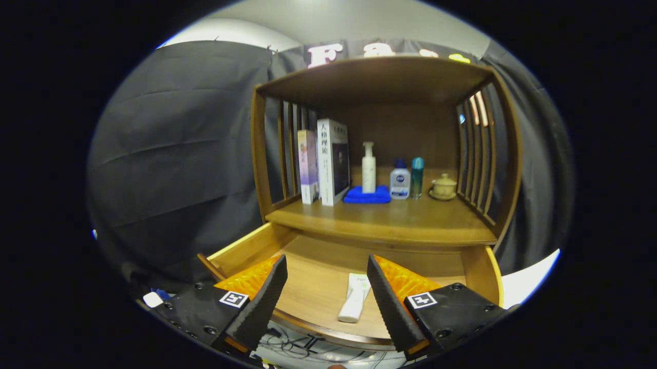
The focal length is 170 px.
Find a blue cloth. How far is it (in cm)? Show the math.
Pixel: (356, 198)
Endpoints: (346, 194), (389, 194)
Span in the image = 389 - 346 = 43 px
Actual span ≈ 12.9 cm
Depth = focal length * actual span / span in the image = 170 * 12.9 / 43 = 51.0 cm
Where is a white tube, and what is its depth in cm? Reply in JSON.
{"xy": [359, 282], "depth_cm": 29.7}
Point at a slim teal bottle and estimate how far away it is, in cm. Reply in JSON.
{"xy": [418, 163], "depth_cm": 46.0}
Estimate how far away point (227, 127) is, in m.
0.802
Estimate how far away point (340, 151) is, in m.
0.510
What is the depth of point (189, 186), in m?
0.651
